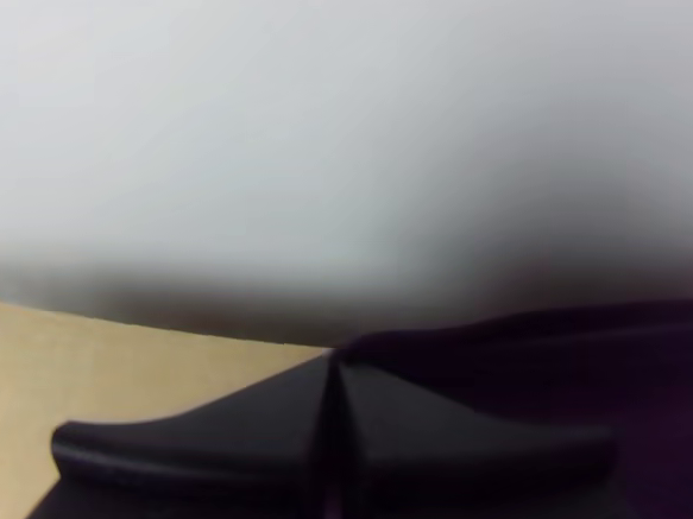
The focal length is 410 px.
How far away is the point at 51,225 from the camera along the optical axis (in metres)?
0.330

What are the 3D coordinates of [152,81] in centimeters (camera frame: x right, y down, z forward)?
(-13.8, -12.9, 25.2)

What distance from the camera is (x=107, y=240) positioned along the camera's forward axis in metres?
0.343

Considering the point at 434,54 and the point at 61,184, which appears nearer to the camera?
the point at 434,54

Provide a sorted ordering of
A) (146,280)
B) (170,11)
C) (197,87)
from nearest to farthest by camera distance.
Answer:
(170,11) < (197,87) < (146,280)

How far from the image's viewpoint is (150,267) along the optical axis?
0.365m

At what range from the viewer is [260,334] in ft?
1.390

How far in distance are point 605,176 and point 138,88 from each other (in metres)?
0.384

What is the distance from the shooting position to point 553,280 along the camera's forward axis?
0.381m

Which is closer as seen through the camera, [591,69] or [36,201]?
[591,69]

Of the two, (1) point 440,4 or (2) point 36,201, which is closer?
(1) point 440,4

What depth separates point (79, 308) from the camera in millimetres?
401

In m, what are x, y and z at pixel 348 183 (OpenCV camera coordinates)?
(0.002, -0.058, 0.310)

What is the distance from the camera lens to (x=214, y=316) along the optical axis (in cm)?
40.6

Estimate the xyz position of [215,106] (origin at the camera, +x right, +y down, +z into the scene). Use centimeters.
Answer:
(-9.2, -10.9, 26.7)

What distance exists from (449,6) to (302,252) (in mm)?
230

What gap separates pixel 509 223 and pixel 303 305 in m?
0.207

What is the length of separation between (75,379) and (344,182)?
0.235 m

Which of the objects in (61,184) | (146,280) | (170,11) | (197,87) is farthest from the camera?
(146,280)

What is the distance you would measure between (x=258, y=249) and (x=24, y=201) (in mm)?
249

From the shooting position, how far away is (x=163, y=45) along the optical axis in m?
0.235

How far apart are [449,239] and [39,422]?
1.102ft

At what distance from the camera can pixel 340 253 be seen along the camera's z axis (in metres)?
0.356
